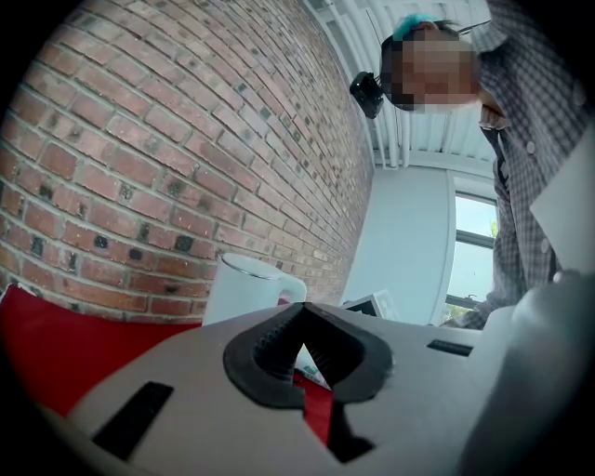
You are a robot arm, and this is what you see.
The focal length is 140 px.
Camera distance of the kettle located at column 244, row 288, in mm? approx. 221mm
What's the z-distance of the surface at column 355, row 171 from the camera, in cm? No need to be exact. approx. 115cm
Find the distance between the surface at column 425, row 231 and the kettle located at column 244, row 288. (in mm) approx. 1906mm
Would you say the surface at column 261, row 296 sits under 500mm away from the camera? yes
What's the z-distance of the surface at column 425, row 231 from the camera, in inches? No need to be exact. approx. 51in
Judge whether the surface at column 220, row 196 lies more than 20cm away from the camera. yes
